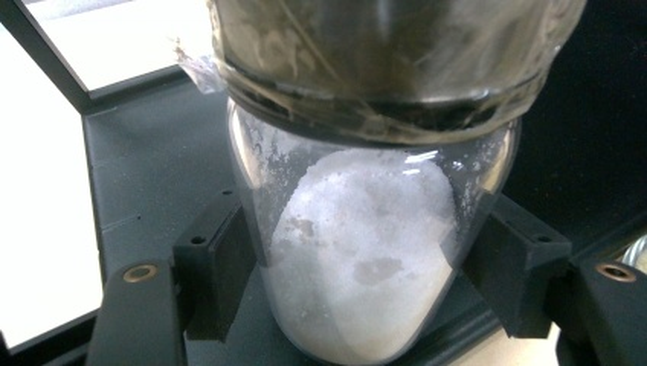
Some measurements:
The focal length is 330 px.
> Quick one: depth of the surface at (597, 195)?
About 16.8 centimetres
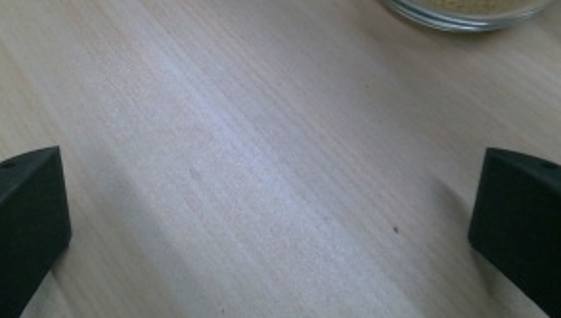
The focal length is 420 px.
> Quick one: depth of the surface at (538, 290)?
About 9.0 centimetres
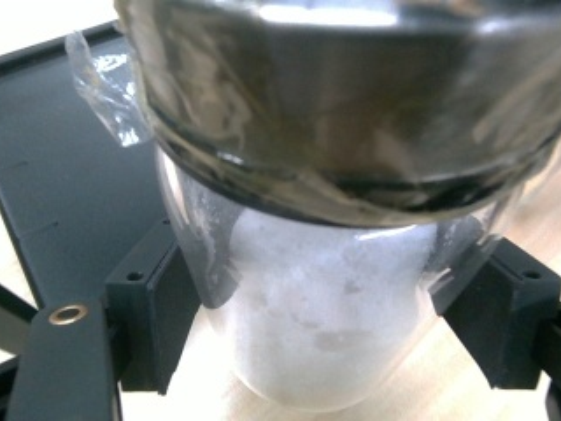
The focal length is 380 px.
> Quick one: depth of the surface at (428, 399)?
About 15.3 centimetres
